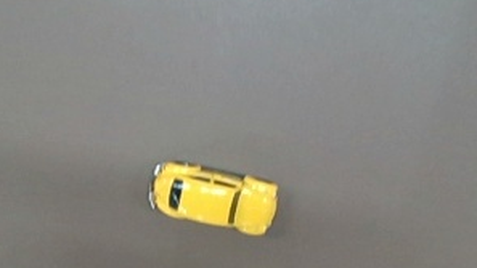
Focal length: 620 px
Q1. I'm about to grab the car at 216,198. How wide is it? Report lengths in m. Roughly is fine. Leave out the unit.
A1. 0.05

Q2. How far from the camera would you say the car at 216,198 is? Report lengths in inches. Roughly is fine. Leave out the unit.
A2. 20

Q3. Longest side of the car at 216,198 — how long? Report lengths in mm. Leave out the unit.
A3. 109

